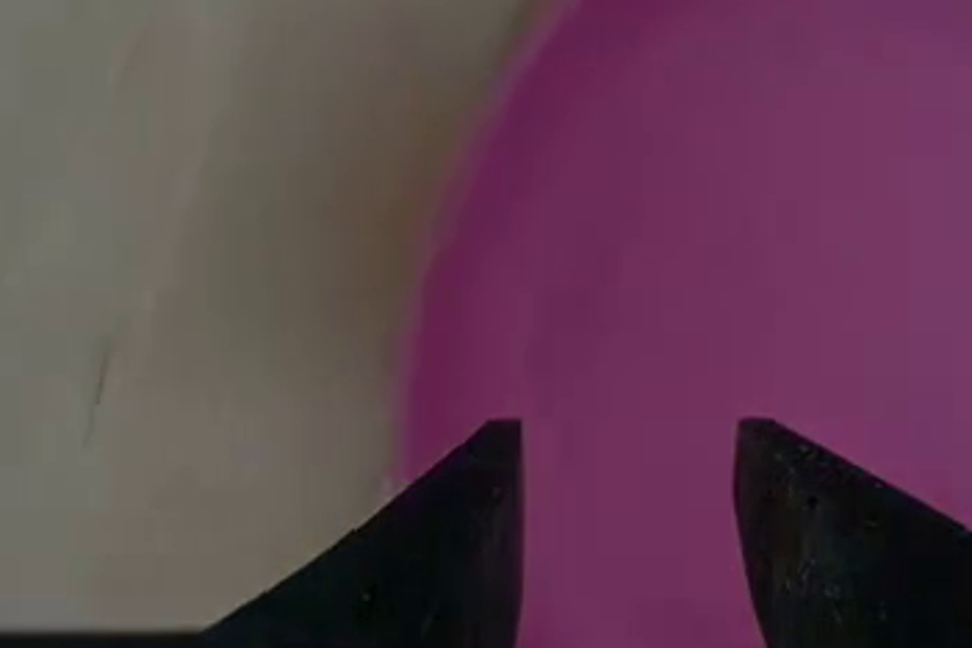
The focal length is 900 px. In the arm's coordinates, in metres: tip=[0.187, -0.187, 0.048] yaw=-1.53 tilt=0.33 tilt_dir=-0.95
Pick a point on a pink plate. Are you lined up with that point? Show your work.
Pink plate: pixel (912, 217)
Where the gripper would land: (534, 367)
Gap right in the picture ≈ 0.076 m
Gap up in the picture ≈ 0.025 m
Picture right, in the arm's axes = (cos(yaw), sin(yaw)) = (cos(-1.53), sin(-1.53)) = (0.041, -0.999)
Picture up, in the arm's axes = (-sin(yaw), cos(yaw)) = (0.999, 0.041)
Move = gap right · picture right + gap up · picture up = 0.076 · (0.041, -0.999) + 0.025 · (0.999, 0.041) = (0.028, -0.075) m
Target = tip + move = (0.187, -0.187) + (0.028, -0.075) = (0.215, -0.262) m
Distance to move = √(0.028² + (-0.075)²) = 0.080 m
Lined up (within 0.02 m)? 0.080 ≥ 0.02, so no
